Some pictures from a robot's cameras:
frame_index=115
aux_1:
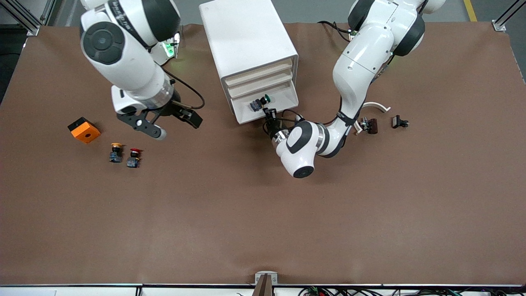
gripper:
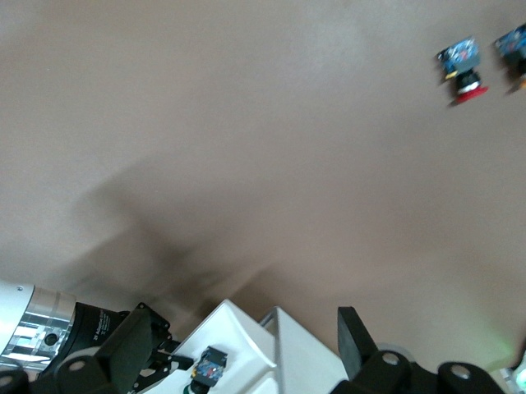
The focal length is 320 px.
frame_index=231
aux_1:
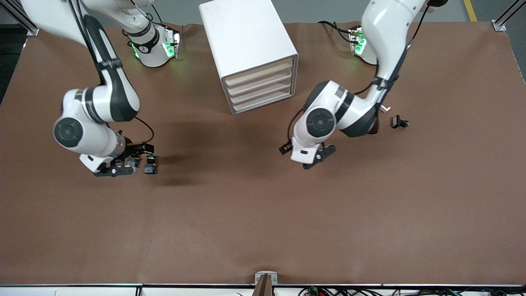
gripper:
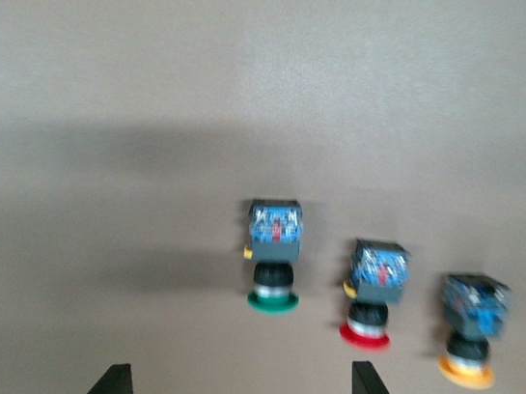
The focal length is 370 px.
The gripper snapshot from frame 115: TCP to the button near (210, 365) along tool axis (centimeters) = 25.6
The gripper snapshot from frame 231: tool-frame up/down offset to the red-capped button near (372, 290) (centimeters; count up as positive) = 0.8
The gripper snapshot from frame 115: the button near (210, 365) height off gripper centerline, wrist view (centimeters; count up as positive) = -20.6
